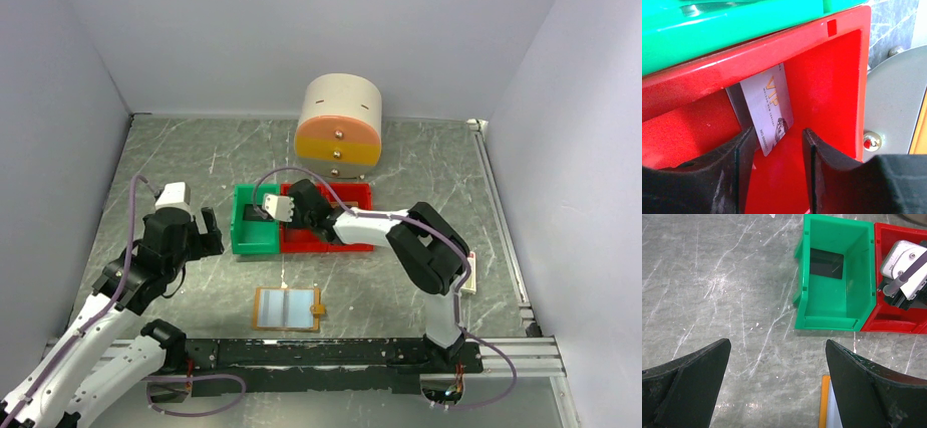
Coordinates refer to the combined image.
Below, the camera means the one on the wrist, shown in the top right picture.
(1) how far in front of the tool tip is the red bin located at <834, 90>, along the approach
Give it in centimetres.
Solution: 1.1 centimetres
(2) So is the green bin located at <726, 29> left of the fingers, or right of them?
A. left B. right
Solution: A
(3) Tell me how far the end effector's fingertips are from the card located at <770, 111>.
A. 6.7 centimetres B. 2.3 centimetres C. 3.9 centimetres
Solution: B
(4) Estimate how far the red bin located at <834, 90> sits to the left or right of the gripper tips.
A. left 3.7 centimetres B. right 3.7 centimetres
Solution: B
